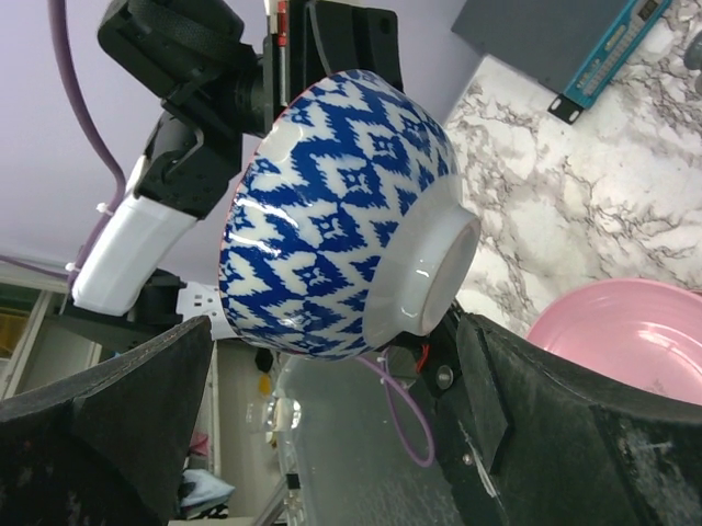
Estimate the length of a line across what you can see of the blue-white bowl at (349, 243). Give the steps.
Real size ≈ 9.3 cm
Opposite edges: (291, 352), (415, 104)
Size in the image = √((415 − 291)² + (352 − 104)²) = 277 px
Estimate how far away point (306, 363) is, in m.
0.94
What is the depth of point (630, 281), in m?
0.32
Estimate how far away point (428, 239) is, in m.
0.13
